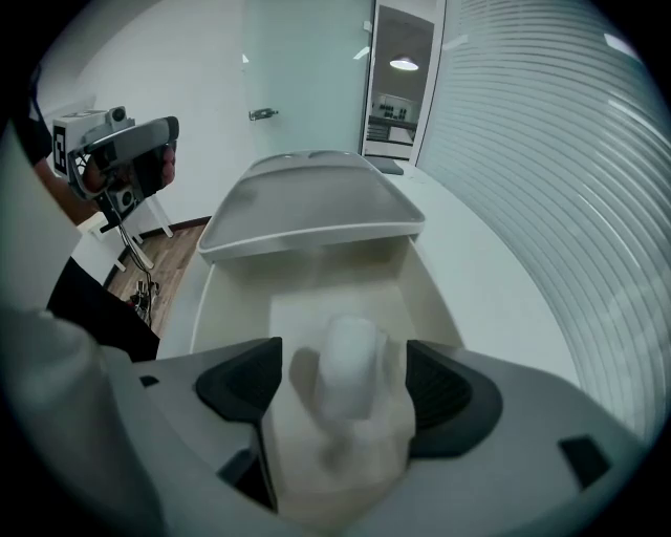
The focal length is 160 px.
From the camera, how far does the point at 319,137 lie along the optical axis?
107.5 cm

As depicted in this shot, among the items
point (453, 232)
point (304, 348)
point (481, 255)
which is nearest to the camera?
point (304, 348)

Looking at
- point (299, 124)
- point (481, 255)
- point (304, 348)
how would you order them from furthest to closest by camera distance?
point (299, 124) > point (481, 255) > point (304, 348)

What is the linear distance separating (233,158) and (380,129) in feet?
5.382

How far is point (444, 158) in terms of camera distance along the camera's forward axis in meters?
0.402

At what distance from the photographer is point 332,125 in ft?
3.325

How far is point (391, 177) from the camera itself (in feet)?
1.338

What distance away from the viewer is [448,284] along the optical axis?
0.575 ft

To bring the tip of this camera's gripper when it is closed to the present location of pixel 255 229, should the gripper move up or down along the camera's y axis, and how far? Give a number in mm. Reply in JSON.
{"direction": "up", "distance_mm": 82}

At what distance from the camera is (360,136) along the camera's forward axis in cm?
111.6

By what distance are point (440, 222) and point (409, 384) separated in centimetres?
28.7

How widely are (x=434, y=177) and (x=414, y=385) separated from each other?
613 mm

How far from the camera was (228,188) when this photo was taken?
1.263 m

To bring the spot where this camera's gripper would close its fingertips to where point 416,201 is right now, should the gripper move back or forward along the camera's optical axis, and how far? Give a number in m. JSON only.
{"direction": "forward", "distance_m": 0.209}

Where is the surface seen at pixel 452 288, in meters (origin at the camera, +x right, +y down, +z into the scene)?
(0.140, 0.031, 0.171)

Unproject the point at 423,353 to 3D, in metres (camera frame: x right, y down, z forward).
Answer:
(0.040, 0.043, 0.065)

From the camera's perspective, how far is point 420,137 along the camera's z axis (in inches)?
18.15

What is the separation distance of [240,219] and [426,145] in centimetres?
66.2

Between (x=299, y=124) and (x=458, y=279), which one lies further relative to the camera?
(x=299, y=124)

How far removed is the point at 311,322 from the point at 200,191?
6.262 feet

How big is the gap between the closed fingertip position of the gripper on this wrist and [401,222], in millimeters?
111

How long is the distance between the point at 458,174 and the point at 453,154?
0.068 metres

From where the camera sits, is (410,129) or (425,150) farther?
(410,129)

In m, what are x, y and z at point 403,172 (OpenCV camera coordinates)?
(0.195, -0.281, 0.425)

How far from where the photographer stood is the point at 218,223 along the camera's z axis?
127 mm

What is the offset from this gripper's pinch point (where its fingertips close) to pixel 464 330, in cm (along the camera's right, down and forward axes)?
(14.2, 1.9, 2.9)

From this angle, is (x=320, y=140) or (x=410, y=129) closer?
(x=320, y=140)
